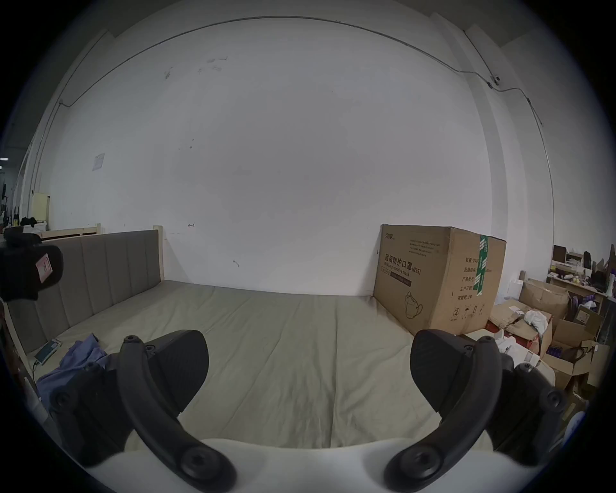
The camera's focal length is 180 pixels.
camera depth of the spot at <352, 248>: 1143 millimeters.
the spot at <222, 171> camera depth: 1013 millimeters.
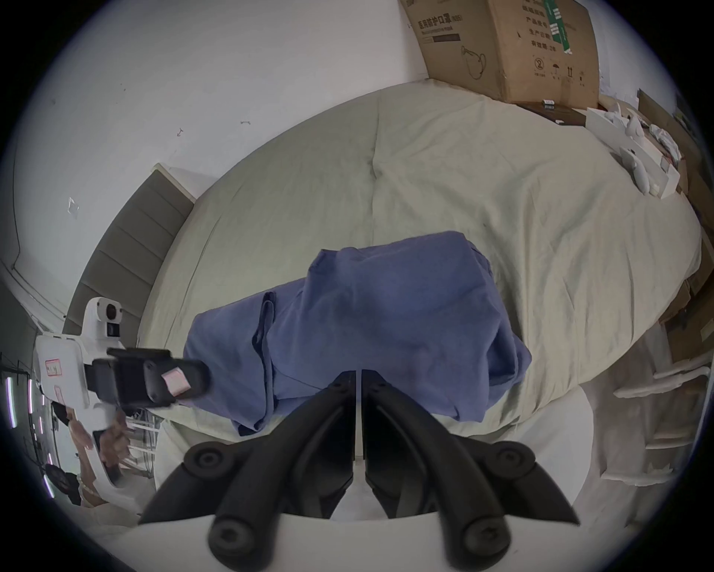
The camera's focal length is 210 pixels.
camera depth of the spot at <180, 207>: 885 millimeters.
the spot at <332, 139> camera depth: 482 millimeters.
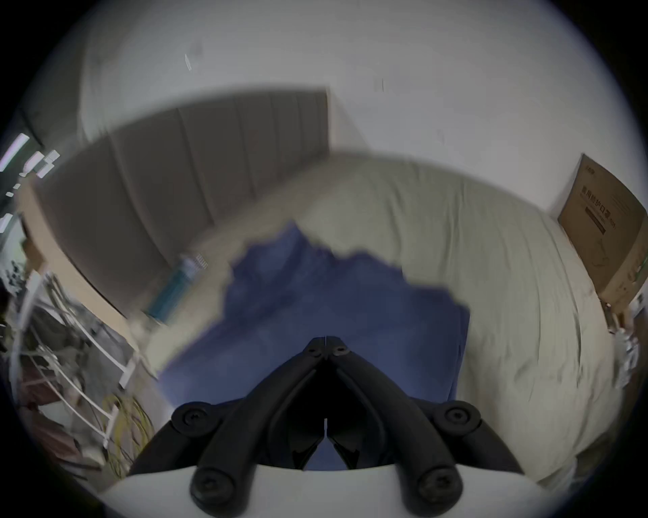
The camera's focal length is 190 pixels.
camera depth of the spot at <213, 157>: 365 millimeters.
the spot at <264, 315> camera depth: 244 millimeters.
